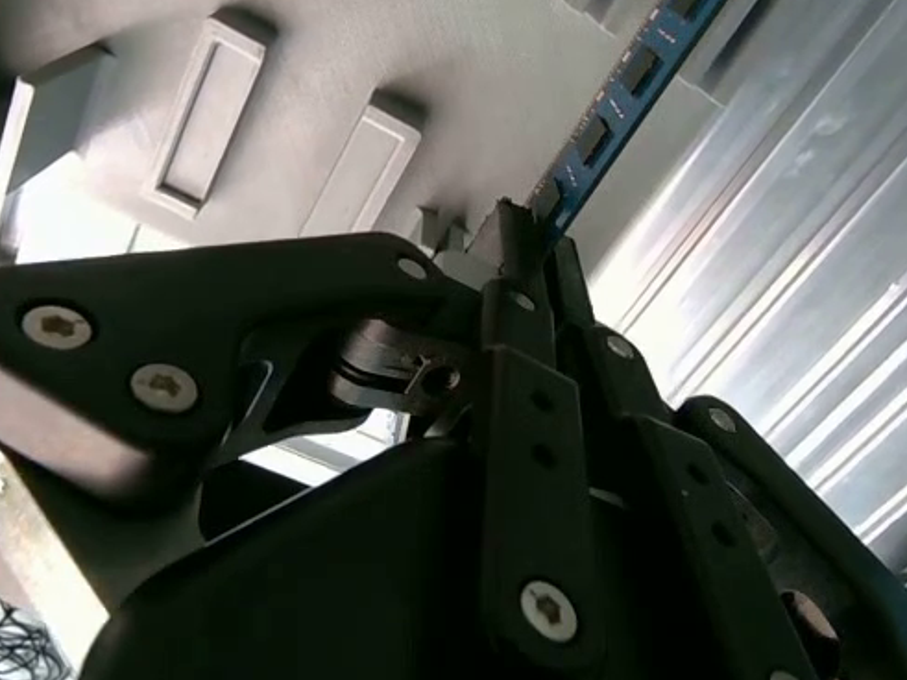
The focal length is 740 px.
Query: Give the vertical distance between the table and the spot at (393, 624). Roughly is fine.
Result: It's 17 centimeters up.
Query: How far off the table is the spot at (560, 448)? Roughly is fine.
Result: It's 15 centimeters up.
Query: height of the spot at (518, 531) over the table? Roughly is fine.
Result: Its height is 17 centimeters.
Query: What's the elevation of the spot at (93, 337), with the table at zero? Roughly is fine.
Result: It's 15 centimeters up.
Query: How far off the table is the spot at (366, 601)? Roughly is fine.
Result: Its height is 17 centimeters.
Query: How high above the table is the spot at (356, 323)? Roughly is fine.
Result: Its height is 12 centimeters.
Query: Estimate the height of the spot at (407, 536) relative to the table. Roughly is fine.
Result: It's 16 centimeters up.
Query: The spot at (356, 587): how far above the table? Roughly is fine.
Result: Its height is 17 centimeters.
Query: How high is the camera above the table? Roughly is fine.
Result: It's 22 centimeters up.
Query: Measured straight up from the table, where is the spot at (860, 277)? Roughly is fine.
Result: It's 0 centimeters up.
